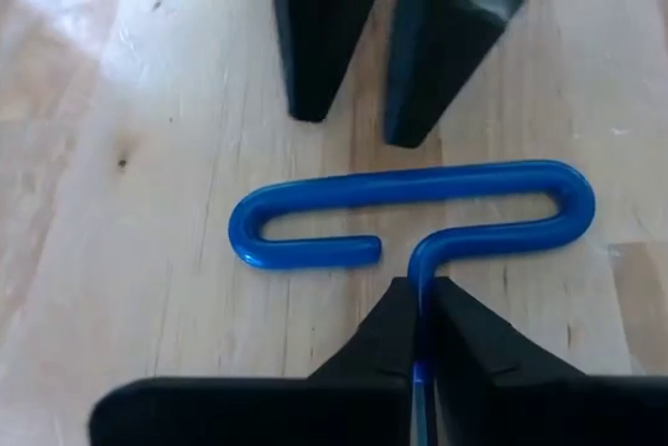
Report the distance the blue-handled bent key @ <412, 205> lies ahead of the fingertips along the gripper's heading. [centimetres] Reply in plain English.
The approach-axis offset between the TCP and the blue-handled bent key @ <412, 205> is 0.7 centimetres.
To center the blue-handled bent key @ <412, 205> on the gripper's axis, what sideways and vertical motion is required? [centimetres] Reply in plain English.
The sideways and vertical offset from the gripper's axis to the blue-handled bent key @ <412, 205> is 0.4 centimetres left and 2.4 centimetres up.
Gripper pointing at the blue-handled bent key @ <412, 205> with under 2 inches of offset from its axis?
Yes
